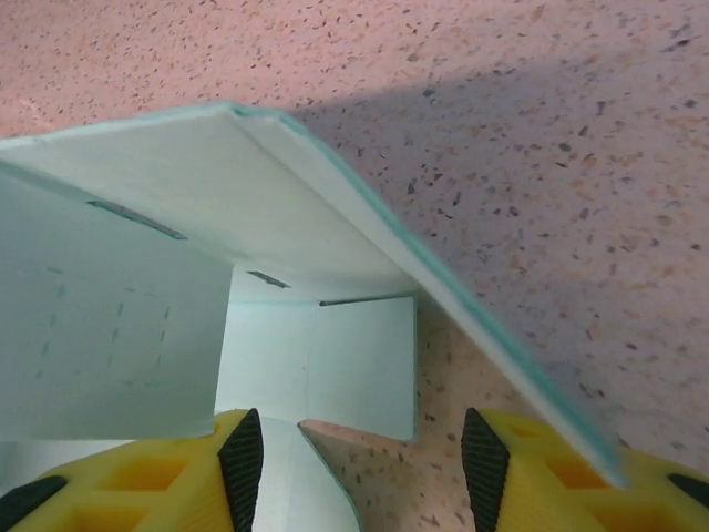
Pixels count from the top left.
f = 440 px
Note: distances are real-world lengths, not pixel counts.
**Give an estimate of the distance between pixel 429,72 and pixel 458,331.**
~9.3 centimeters

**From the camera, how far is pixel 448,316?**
Approximately 13.0 centimeters.

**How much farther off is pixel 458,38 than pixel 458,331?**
Approximately 2.7 centimeters.

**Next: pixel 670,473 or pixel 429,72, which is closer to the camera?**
Pixel 670,473 sits closer.

